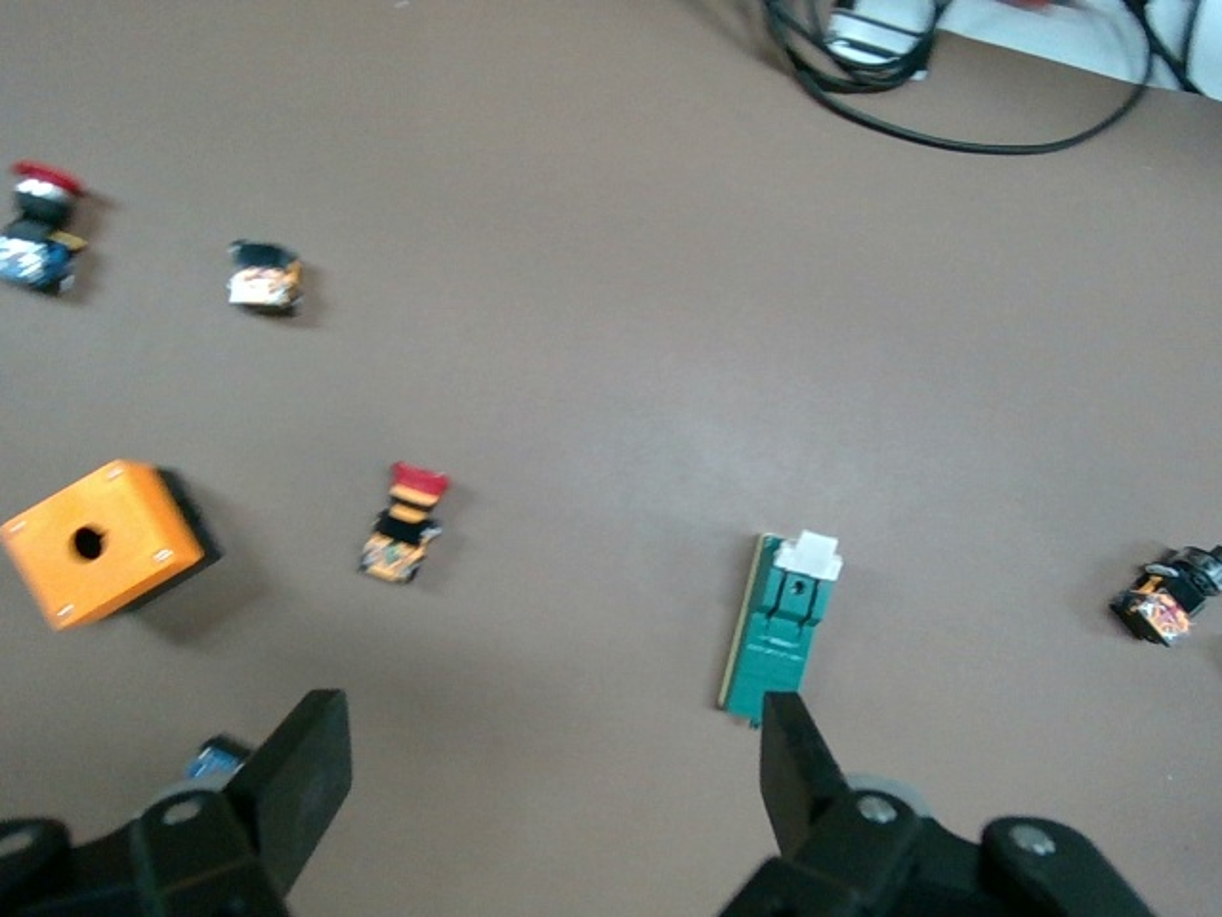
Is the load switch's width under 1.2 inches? no
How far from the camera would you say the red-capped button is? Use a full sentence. The scene depth at the red-capped button is 18.9 inches.
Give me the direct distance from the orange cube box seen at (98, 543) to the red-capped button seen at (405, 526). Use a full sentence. The estimated distance from the red-capped button to the orange cube box is 7.3 inches.
